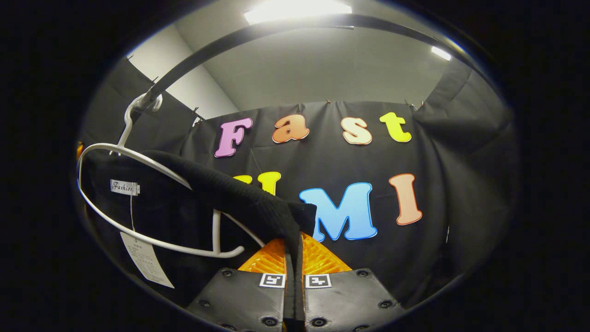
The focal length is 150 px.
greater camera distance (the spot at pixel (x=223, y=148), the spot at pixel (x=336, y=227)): The spot at pixel (x=223, y=148)
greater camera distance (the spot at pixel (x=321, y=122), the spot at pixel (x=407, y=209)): The spot at pixel (x=321, y=122)
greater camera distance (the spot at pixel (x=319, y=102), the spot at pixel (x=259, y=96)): The spot at pixel (x=259, y=96)
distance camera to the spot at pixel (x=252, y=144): 87.1 cm
